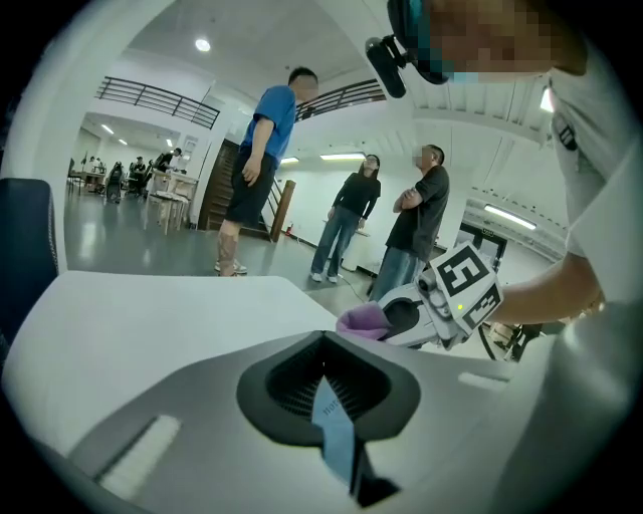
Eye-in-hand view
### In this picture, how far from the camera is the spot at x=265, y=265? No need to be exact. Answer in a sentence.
The picture puts the spot at x=265, y=265 at a depth of 5 ft.

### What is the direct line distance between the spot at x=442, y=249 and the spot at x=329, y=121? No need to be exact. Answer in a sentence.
The distance separating the spot at x=442, y=249 and the spot at x=329, y=121 is roughly 10 ft.

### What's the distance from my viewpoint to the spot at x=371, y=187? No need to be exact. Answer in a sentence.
From the lens, the spot at x=371, y=187 is about 5 ft away.

